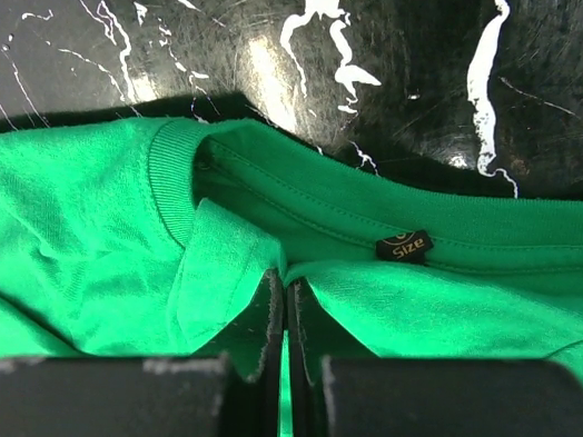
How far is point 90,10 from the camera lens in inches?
5.69

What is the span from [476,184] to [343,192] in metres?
0.04

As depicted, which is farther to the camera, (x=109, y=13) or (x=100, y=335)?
(x=100, y=335)

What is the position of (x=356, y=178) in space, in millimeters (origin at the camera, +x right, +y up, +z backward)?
(23, 14, -154)

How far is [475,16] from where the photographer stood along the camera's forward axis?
0.12 m

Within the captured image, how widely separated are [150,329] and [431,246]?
6.07 inches

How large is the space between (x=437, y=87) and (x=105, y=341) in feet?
0.73

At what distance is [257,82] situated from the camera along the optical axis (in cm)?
14.5

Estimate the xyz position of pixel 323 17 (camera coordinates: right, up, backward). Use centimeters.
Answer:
(0.9, 5.9, -12.8)

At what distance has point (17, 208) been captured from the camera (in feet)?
0.60

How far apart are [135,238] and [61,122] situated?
0.06 metres

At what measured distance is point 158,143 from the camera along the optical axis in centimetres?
14.7

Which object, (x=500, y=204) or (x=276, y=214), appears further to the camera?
(x=276, y=214)

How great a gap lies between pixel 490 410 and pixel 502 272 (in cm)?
13.7

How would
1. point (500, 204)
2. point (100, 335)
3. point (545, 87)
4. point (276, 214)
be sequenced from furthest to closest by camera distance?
point (100, 335)
point (276, 214)
point (500, 204)
point (545, 87)

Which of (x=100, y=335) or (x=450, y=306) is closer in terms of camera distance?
(x=450, y=306)

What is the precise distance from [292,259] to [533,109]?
93 millimetres

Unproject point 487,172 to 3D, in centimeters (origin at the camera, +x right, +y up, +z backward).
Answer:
(6.4, 1.5, -14.3)

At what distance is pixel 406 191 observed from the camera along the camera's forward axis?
15.1 cm

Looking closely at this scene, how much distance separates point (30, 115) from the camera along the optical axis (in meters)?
0.18

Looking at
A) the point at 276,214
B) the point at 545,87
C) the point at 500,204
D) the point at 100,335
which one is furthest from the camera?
the point at 100,335

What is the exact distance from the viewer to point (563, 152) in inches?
5.22

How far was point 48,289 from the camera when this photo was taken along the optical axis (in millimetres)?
230
